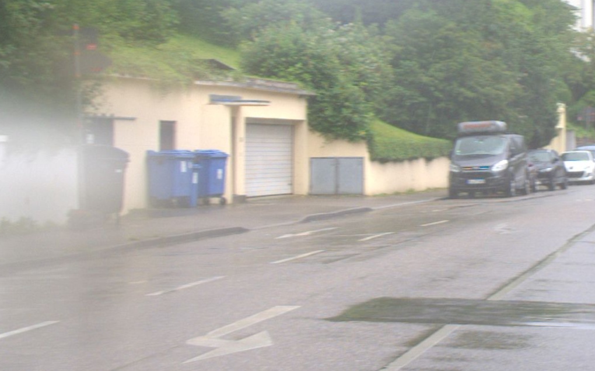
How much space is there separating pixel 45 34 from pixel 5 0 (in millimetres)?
1763

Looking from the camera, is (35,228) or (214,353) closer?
(214,353)

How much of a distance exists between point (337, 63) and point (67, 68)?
25.3 m

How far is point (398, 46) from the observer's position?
64272 mm

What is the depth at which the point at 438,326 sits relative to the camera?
1630cm

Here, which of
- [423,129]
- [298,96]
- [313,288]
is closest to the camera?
[313,288]

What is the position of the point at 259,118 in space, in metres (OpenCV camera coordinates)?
(-1.00, -1.73, 52.09)

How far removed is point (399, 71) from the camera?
2521 inches

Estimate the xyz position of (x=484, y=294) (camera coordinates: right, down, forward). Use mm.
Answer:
(1857, 1081, 19829)

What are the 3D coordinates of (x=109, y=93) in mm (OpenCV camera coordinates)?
(-3376, -1651, 36003)

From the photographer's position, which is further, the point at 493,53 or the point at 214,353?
the point at 493,53

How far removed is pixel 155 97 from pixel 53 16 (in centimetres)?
1214

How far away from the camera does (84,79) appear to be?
34922 millimetres

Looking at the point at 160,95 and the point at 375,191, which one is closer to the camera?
the point at 160,95

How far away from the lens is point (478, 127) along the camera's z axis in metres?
61.7

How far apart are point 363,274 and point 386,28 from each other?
4250 centimetres

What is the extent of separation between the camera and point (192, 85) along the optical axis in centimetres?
4773

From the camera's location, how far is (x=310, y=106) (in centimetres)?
5727

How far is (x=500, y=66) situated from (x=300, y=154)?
17.3 metres

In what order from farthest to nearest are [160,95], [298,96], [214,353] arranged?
[298,96] → [160,95] → [214,353]

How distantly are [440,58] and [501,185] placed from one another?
43.8 feet

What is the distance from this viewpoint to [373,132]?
5875cm

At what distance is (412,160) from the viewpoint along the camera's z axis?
63.0 metres
